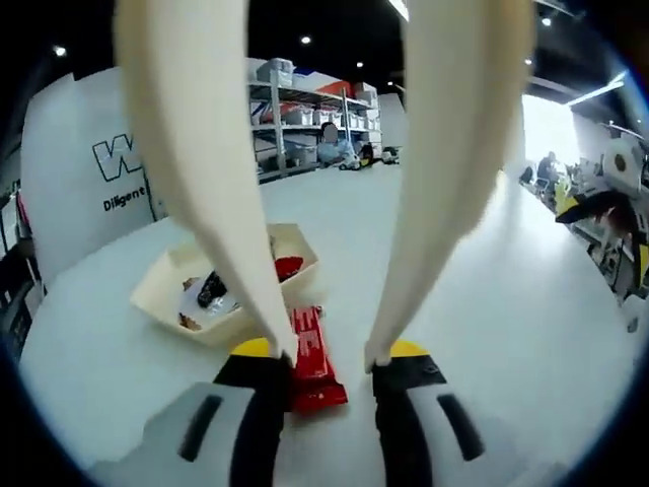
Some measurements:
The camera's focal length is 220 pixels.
How far into the scene is the white table at [487, 304], counting from the camera (mm)?
Answer:
146 millimetres.
need distance the cream tray at [167, 294] to the red snack bar at [311, 357]
In mm, please.
Answer:
183 millimetres.
Which one is less deep in the scene, the point at [266, 129] or the red snack bar at [311, 357]?
Answer:
The red snack bar at [311, 357].
